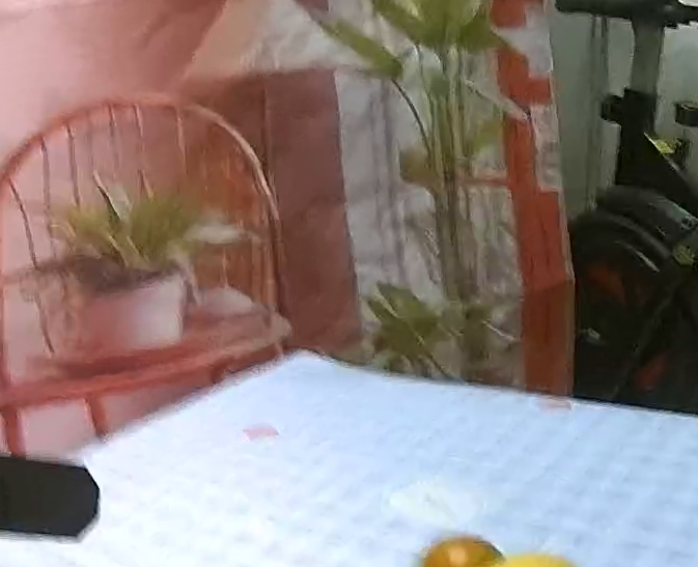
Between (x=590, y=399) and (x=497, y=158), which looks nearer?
(x=497, y=158)

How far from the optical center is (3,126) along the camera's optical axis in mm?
883

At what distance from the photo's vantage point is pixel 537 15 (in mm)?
1168

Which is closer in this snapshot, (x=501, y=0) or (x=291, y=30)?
(x=291, y=30)

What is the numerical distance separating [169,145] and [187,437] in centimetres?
49.7

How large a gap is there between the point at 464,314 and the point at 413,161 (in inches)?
9.76

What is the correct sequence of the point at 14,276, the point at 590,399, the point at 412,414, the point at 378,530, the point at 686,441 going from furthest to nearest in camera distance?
the point at 590,399 → the point at 14,276 → the point at 412,414 → the point at 686,441 → the point at 378,530

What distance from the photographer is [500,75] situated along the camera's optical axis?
115.6 cm

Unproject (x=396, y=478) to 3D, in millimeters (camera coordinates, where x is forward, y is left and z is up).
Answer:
(465, -28, -118)

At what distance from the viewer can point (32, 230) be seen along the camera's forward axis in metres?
0.916

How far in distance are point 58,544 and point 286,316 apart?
655 mm

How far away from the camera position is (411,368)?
115.8 centimetres

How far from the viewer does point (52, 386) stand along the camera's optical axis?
3.109 feet

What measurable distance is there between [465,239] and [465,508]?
787 mm

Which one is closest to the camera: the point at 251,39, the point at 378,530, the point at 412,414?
the point at 378,530

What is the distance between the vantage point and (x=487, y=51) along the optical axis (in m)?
1.143

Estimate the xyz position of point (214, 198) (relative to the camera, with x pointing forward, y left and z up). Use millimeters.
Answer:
(1011, 178, 114)

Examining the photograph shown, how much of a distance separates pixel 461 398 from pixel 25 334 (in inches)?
23.69

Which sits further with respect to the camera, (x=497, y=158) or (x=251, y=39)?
(x=497, y=158)

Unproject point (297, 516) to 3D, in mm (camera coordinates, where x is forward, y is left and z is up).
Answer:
(430, 32, -131)

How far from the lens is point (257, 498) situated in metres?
0.463

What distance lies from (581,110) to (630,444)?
3.968 feet

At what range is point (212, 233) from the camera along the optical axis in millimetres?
1017
